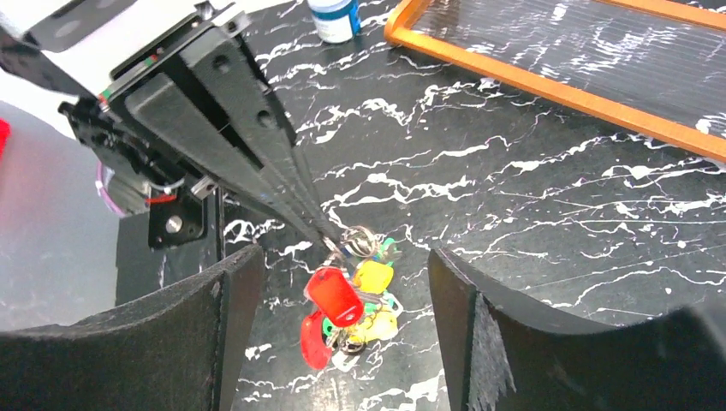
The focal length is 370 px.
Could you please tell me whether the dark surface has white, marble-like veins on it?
Yes, the dark surface has white, marble-like veins.
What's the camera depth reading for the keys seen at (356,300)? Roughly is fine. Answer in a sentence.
Looking through the camera, the keys seen at (356,300) is about 21 cm away.
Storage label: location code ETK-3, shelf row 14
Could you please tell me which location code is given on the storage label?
The location code on the label is ETK-3.
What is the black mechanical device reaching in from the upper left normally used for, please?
Gripping and picking up objects
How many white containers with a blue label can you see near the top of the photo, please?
There is one white container with a blue label.
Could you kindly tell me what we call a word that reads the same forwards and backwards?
A word that reads the same forwards and backwards is called a palindrome.
